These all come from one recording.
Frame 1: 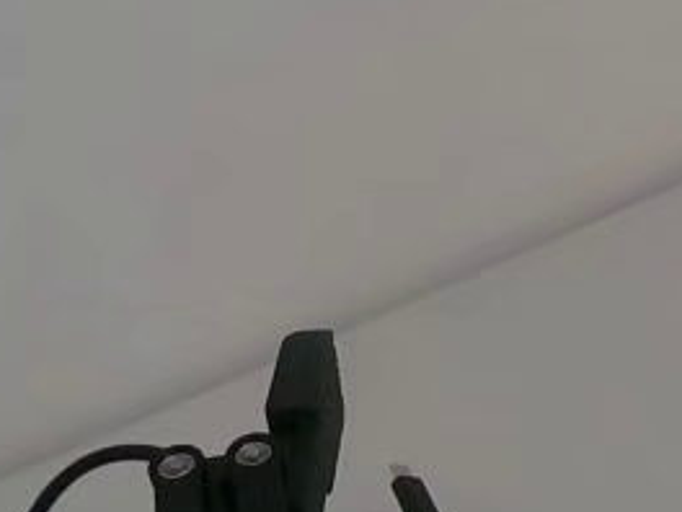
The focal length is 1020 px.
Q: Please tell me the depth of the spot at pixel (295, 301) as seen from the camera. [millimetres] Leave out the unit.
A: 514
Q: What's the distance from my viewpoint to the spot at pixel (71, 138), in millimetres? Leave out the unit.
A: 444
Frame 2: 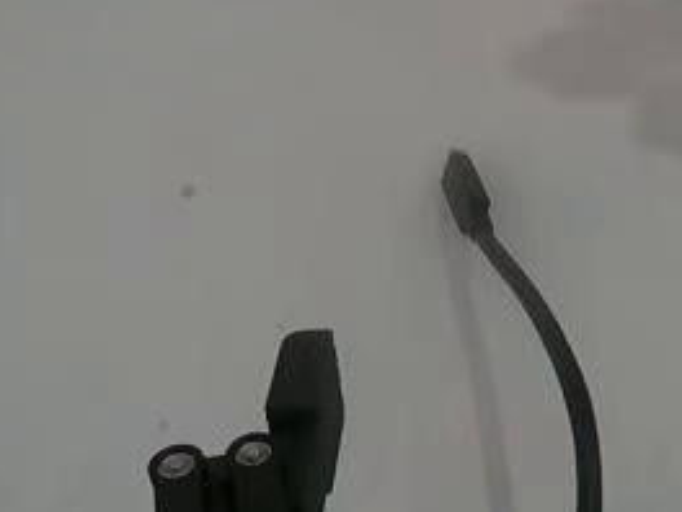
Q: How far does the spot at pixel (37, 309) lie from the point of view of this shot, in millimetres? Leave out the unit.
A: 372
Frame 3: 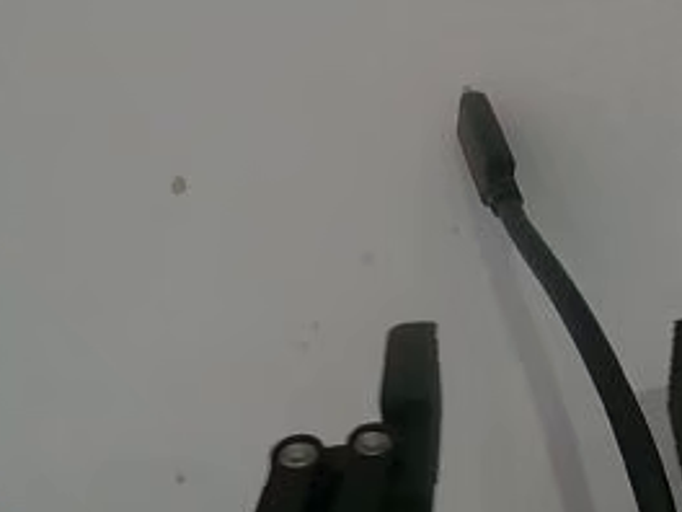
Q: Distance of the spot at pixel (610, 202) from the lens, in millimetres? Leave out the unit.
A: 213
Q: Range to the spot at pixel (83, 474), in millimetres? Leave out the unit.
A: 281
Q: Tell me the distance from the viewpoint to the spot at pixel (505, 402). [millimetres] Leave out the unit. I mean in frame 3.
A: 218
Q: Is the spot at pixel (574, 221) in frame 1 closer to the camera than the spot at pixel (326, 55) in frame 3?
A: no
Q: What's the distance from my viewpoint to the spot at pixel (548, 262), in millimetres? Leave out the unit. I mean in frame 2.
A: 302
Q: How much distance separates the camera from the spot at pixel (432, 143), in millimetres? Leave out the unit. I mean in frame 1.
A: 494
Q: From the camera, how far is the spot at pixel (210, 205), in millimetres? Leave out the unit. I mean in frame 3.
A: 293
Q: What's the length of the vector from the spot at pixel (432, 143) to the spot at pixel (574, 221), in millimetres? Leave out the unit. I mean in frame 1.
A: 98
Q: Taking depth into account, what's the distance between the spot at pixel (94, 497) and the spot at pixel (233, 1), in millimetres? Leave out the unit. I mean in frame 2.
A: 199
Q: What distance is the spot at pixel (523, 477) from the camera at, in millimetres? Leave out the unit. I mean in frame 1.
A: 398
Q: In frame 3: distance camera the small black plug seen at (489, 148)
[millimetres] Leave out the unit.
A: 223
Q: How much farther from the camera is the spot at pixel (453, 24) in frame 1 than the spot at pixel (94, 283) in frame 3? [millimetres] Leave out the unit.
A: 148
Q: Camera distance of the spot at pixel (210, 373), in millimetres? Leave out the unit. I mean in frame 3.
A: 271
